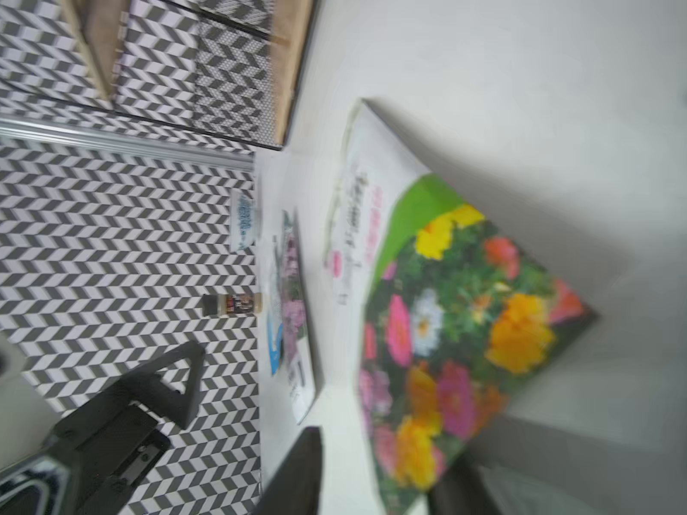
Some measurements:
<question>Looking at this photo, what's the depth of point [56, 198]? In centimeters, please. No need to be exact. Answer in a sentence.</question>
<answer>Point [56, 198] appears at a camera distance of 64 centimeters.</answer>
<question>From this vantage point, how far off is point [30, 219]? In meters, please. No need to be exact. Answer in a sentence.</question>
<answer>Relative to the camera, point [30, 219] sits at a depth of 0.62 meters.</answer>
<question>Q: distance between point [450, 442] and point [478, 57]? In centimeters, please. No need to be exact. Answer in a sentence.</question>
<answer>Between point [450, 442] and point [478, 57], the distance is 9 centimeters.</answer>
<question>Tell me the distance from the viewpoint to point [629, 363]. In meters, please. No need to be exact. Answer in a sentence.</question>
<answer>Looking through the camera, point [629, 363] is about 0.05 meters away.</answer>
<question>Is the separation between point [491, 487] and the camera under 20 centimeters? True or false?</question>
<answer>True.</answer>
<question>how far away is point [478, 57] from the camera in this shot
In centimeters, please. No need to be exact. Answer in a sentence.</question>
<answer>The range from the camera to point [478, 57] is 8 centimeters.</answer>
